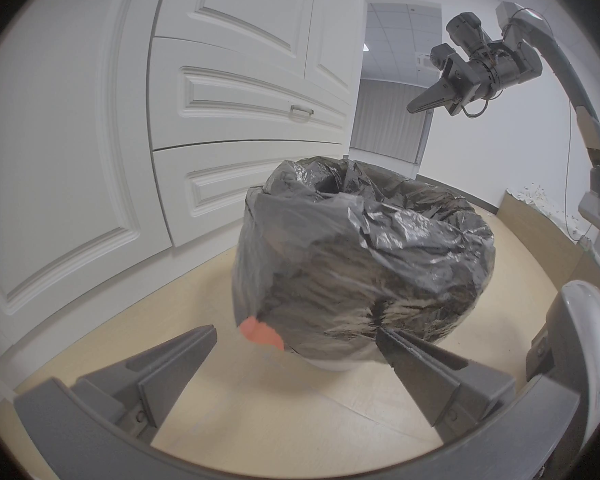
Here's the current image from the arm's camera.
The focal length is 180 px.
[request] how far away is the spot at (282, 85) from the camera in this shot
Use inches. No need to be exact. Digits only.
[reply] 14
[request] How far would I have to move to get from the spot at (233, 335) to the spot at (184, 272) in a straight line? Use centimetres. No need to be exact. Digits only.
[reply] 19
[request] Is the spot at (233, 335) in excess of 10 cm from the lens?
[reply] yes
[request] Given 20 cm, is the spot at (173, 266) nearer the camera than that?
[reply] no
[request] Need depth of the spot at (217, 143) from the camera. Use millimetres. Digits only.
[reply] 295
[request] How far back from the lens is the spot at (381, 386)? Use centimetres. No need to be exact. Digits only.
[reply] 21
